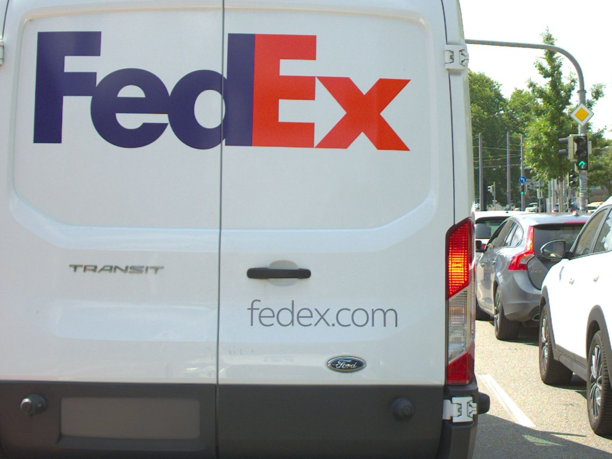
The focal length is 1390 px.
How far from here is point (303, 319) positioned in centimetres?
517

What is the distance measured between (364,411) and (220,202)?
94 cm

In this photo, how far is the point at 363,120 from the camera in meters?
5.24

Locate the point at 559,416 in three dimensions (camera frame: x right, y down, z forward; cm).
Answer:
(188, 138, 1024)

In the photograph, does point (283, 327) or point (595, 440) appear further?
point (595, 440)

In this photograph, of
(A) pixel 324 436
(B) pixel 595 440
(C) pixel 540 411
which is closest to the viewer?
(A) pixel 324 436

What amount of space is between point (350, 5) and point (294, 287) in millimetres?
1072

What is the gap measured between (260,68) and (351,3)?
43 centimetres

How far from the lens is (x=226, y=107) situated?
5202 mm

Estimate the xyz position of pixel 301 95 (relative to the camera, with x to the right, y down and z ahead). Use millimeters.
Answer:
(-17, -503, 5236)

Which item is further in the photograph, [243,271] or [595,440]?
[595,440]

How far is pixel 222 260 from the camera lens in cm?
517

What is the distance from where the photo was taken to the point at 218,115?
5.23m

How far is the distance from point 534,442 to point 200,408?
14.5ft

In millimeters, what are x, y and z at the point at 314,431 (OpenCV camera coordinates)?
(30, 738, 5119)

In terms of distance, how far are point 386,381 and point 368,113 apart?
99 cm

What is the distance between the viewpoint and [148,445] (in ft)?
16.8

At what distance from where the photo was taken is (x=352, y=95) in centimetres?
524

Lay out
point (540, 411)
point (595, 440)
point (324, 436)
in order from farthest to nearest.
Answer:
point (540, 411) → point (595, 440) → point (324, 436)

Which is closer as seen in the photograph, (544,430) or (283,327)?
(283,327)

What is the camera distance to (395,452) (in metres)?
5.11

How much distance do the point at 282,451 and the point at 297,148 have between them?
1110 mm

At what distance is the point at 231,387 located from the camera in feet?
16.8
